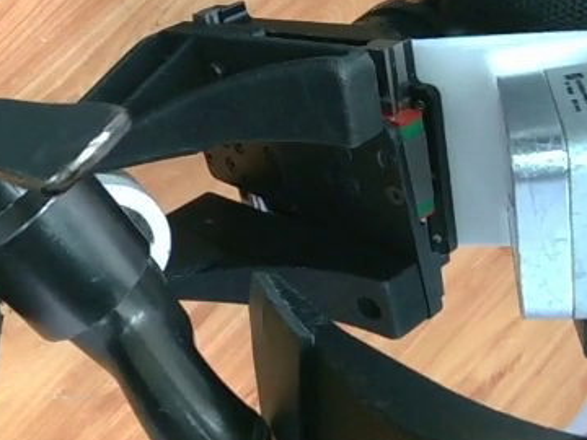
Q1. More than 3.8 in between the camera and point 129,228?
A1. yes

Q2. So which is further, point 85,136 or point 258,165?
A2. point 258,165

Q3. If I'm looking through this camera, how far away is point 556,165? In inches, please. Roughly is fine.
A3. 5

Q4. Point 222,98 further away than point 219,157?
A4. no

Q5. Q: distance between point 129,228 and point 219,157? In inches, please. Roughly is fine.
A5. 5

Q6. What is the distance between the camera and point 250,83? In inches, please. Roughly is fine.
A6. 7

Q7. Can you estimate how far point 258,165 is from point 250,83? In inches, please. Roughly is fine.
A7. 2

